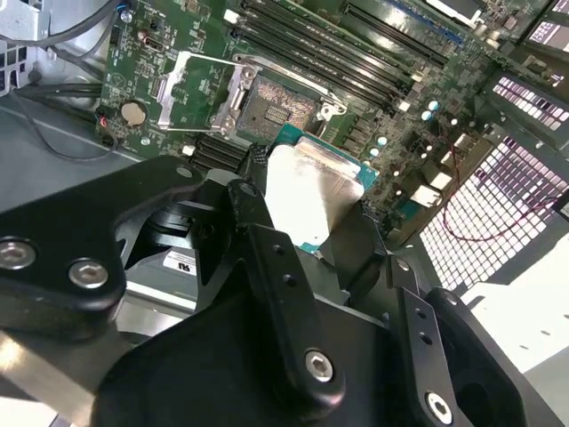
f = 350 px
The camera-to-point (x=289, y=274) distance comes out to 0.080 metres.
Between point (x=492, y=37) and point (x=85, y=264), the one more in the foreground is point (x=85, y=264).
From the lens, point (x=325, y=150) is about 0.146 metres away.
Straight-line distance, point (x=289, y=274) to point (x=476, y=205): 0.247 metres.
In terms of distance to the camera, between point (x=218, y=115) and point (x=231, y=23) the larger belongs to point (x=218, y=115).
